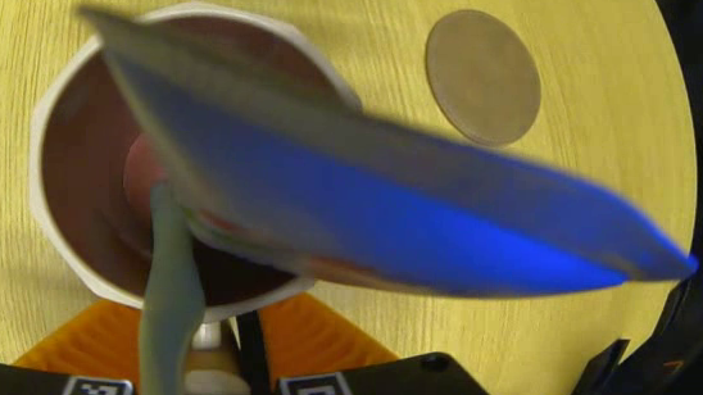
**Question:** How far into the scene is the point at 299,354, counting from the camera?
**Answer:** 9.3 centimeters.

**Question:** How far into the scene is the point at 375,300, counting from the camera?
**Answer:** 26.4 centimeters.

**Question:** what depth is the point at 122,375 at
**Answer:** 7.3 centimeters.

